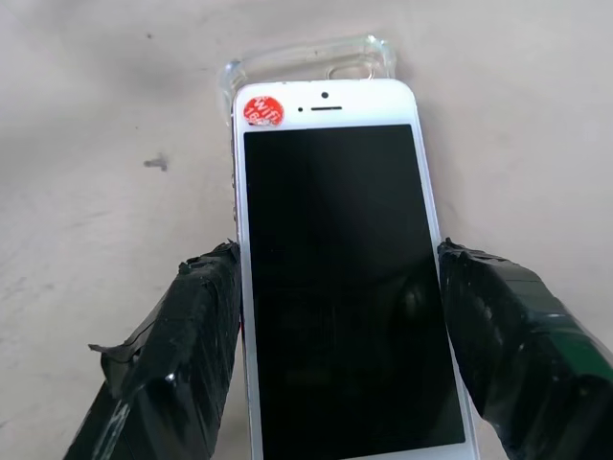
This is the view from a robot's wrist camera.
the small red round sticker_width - 1 centimetre
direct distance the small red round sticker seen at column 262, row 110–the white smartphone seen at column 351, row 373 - 8 centimetres
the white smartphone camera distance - 9 centimetres
